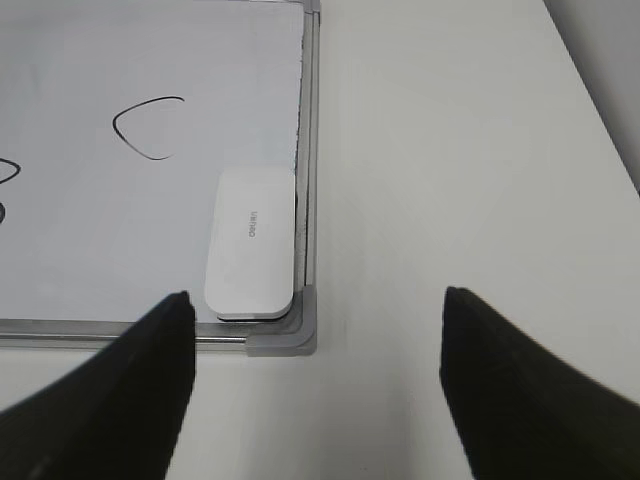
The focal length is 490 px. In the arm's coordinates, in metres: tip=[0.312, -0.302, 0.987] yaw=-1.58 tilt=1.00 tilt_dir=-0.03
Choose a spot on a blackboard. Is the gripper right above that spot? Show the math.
Blackboard: pixel (282, 343)
Spot straight below the gripper: (297, 457)
Gap right in the image ≈ -0.011 m
Gap up in the image ≈ 0.070 m
Image right, in the arm's axes = (cos(yaw), sin(yaw)) = (cos(-1.58), sin(-1.58)) = (-0.009, -1.000)
Image up, in the arm's axes = (-sin(yaw), cos(yaw)) = (1.000, -0.009)
Move = gap right * image right + gap up * image up = -0.011 * (-0.009, -1.000) + 0.070 * (1.000, -0.009) = (0.070, 0.010) m
Goal = tip + move = (0.312, -0.302) + (0.070, 0.010) = (0.382, -0.292) m
Distance to move = sqrt(0.070^2 + 0.010^2) = 0.071 m
Lined up (within 0.02 m)? 0.071 >= 0.02, so no
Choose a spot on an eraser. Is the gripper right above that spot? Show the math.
Eraser: pixel (251, 243)
Spot straight below the gripper: (297, 457)
Gap right in the image ≈ -0.036 m
Gap up in the image ≈ 0.148 m
Image right, in the arm's axes = (cos(yaw), sin(yaw)) = (cos(-1.58), sin(-1.58)) = (-0.009, -1.000)
Image up, in the arm's axes = (-sin(yaw), cos(yaw)) = (1.000, -0.009)
Move = gap right * image right + gap up * image up = -0.036 * (-0.009, -1.000) + 0.148 * (1.000, -0.009) = (0.148, 0.035) m
Goal = tip + move = (0.312, -0.302) + (0.148, 0.035) = (0.460, -0.267) m
Distance to move = sqrt(0.148^2 + 0.035^2) = 0.152 m
Lined up (within 0.02 m)? 0.152 >= 0.02, so no
